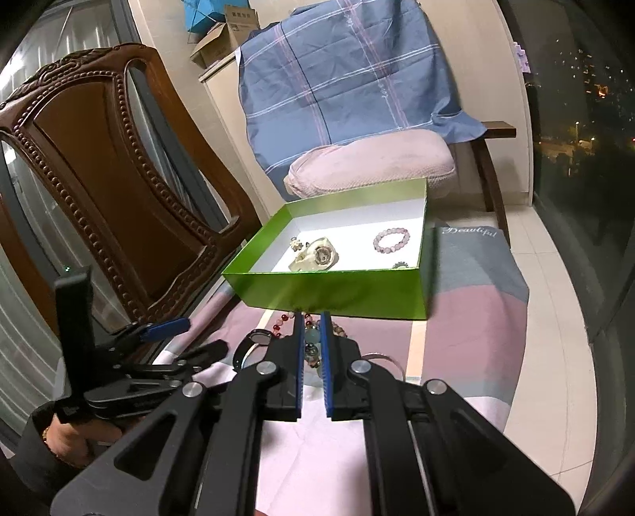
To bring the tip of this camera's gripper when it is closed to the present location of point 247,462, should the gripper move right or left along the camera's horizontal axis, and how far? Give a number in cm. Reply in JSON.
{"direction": "left", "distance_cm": 1.6}

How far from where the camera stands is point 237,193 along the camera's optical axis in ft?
1.45

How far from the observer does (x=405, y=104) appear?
787mm

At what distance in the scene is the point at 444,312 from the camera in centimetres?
22.5

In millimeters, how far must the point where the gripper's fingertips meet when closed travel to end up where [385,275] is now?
108

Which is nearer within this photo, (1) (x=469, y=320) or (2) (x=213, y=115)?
(1) (x=469, y=320)

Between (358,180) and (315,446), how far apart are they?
0.41 m

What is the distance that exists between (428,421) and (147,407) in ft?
0.55

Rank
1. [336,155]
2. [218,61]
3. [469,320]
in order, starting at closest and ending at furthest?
[469,320] < [336,155] < [218,61]

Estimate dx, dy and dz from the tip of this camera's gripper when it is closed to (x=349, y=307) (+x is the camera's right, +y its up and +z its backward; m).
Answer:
(0.039, -0.017, -0.137)

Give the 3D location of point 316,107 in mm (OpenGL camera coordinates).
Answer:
(14, 656, -916)

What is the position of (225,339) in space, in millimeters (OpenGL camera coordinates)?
(-131, -121, -332)

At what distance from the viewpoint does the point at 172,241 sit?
1.109 feet

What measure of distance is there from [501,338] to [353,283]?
16.2 cm

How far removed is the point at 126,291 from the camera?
26.8 cm

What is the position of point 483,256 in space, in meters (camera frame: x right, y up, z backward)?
(0.214, 0.003, -0.253)

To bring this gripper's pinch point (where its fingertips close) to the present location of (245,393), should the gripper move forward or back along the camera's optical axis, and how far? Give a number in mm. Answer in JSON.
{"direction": "back", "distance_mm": 66}

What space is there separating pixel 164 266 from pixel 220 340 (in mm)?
205

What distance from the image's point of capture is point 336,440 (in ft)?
0.55

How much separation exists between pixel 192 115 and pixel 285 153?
63.5cm

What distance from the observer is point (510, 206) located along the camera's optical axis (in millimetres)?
905

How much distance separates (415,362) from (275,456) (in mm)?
160

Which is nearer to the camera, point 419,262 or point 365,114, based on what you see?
point 419,262

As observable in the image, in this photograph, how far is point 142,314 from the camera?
282 millimetres

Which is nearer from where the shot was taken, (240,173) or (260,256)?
(260,256)

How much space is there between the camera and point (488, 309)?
19.9 centimetres

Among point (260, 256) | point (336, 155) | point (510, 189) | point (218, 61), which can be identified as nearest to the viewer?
point (260, 256)
